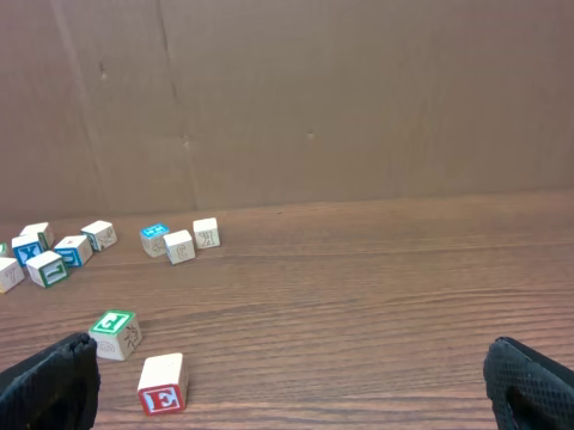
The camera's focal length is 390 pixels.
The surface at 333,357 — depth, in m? 0.335
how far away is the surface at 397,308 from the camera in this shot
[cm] 38.5
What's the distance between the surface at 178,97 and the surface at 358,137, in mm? 271
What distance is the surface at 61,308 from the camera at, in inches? 17.0
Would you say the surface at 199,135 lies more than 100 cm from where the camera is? No.
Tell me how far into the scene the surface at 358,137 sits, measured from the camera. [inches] 23.0
